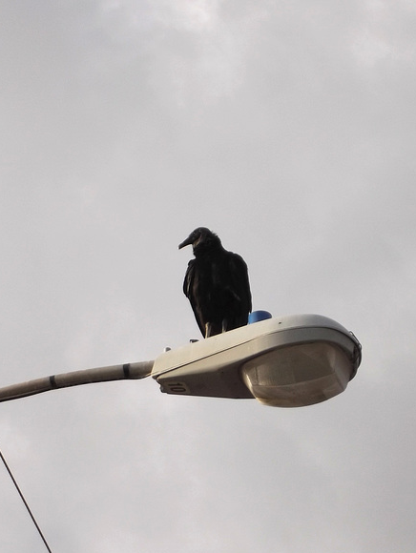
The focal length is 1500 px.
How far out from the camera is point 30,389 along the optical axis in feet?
19.7

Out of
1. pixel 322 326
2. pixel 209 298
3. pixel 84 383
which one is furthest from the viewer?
pixel 209 298

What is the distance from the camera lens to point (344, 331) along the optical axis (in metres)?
4.67

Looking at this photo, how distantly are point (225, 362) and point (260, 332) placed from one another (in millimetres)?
213

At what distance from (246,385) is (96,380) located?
83cm

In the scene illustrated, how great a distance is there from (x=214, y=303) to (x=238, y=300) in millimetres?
209

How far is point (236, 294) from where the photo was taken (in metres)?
13.1

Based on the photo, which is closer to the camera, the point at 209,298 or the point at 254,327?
the point at 254,327

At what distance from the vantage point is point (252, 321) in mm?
5242

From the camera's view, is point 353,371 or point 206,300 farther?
point 206,300

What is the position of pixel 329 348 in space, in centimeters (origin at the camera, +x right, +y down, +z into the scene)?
(38, 22, 466)

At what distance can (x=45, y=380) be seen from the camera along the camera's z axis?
5934 millimetres

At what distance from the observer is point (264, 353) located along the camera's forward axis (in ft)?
15.5

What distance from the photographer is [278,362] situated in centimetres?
476

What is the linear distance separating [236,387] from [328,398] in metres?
0.34

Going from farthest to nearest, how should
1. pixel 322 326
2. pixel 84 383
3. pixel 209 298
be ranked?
1. pixel 209 298
2. pixel 84 383
3. pixel 322 326

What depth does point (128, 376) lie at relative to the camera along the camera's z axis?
5.49m

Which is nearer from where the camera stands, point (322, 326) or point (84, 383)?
point (322, 326)

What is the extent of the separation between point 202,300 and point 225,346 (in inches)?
323

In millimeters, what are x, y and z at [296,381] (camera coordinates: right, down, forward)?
(283, 338, 4823)

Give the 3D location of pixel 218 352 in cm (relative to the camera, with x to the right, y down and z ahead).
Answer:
(4, 25, 498)

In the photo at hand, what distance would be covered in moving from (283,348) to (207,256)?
8.85 metres

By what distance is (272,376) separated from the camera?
4.82m
